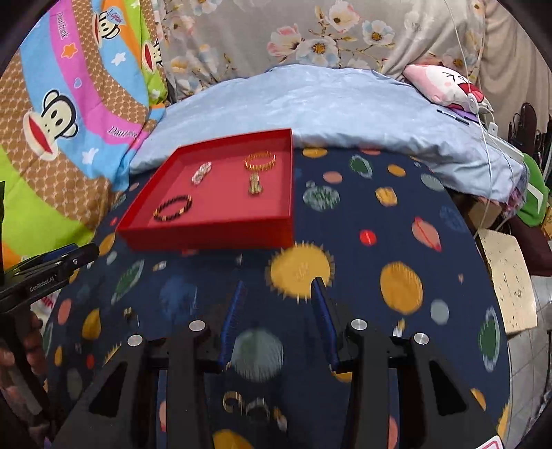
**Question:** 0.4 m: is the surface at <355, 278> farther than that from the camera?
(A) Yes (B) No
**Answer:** (B)

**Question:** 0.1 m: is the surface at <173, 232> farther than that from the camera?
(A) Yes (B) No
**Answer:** (A)

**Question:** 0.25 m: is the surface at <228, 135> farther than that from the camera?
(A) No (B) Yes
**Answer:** (B)

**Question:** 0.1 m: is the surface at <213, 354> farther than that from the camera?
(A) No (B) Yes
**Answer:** (A)

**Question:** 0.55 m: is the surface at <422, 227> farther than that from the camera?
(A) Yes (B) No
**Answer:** (B)

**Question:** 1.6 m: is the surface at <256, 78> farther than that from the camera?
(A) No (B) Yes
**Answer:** (A)

